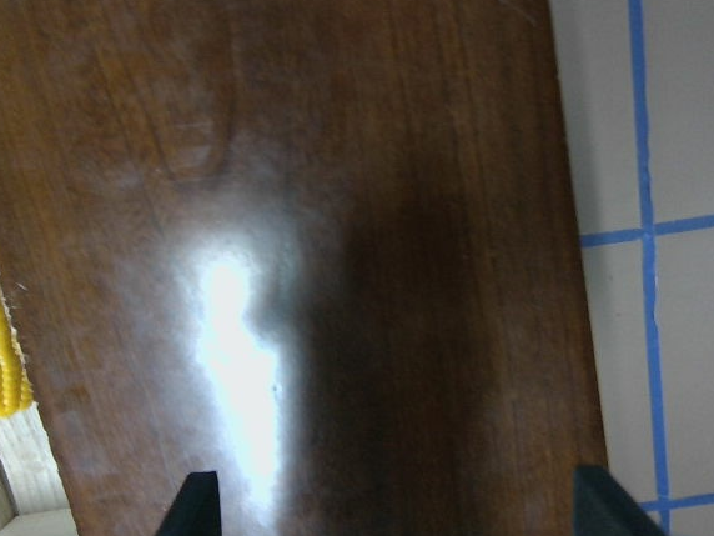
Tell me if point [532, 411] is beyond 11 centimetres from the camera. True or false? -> true
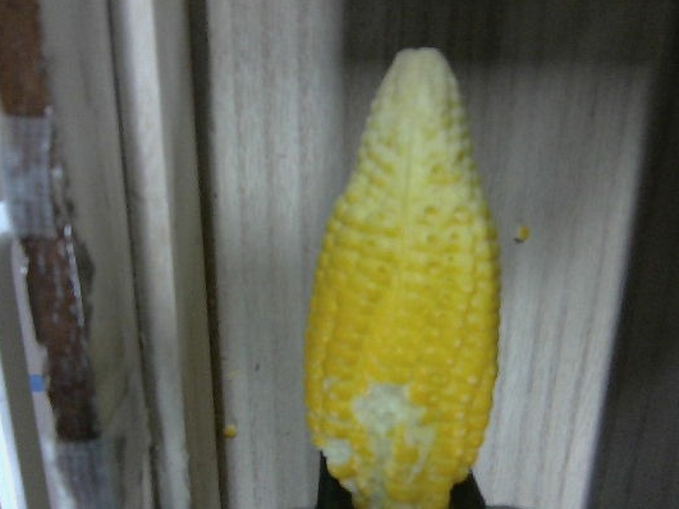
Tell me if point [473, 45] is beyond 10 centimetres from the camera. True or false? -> true
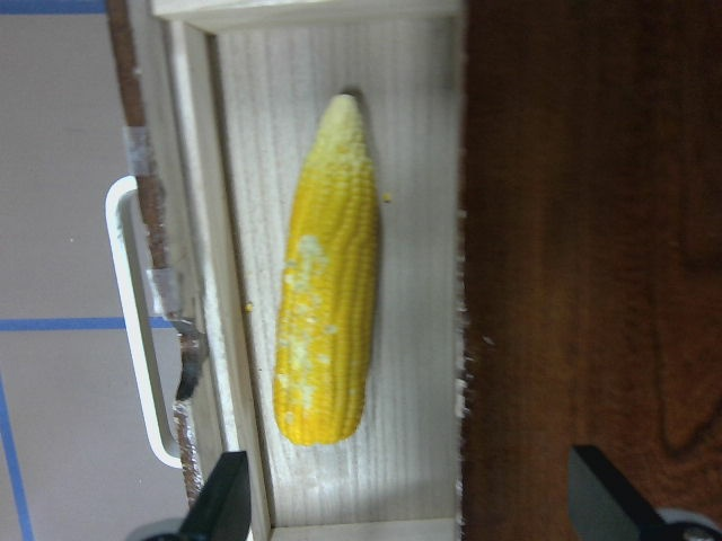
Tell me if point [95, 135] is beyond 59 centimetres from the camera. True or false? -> false
